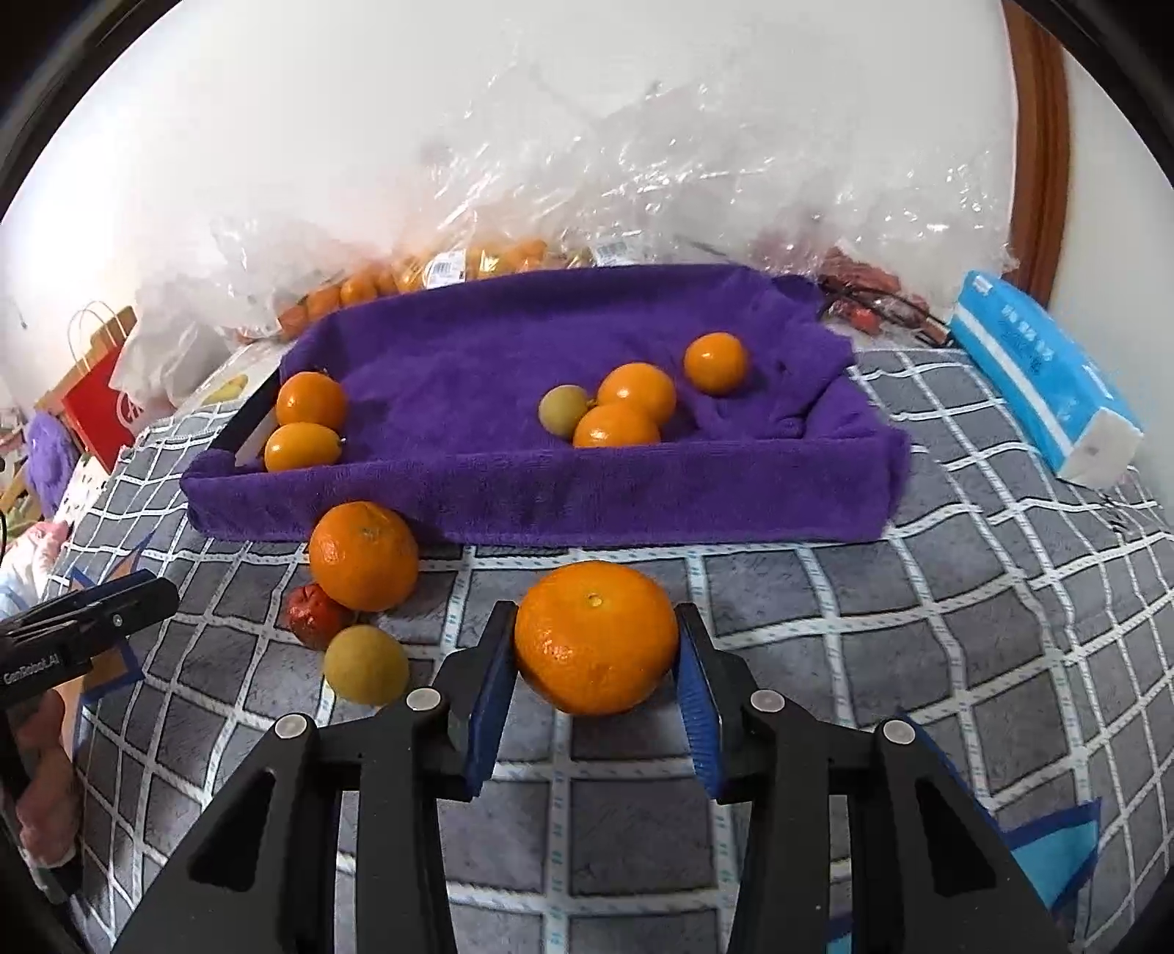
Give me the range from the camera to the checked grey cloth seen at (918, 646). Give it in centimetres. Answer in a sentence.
In this image, the depth of the checked grey cloth seen at (918, 646) is roughly 11.6 cm.

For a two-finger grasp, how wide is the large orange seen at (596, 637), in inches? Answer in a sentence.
The large orange seen at (596, 637) measures 1.6 in across.

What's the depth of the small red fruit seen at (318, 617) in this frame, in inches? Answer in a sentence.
The camera sees the small red fruit seen at (318, 617) at a depth of 5.2 in.

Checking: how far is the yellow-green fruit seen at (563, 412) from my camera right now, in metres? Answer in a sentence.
The depth of the yellow-green fruit seen at (563, 412) is 0.191 m.

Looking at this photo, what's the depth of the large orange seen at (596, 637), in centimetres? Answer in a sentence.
The distance between the lens and the large orange seen at (596, 637) is 9.6 cm.

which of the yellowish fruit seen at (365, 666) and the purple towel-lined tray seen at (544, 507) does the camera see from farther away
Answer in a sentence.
Between the yellowish fruit seen at (365, 666) and the purple towel-lined tray seen at (544, 507), the more distant from the lens is the purple towel-lined tray.

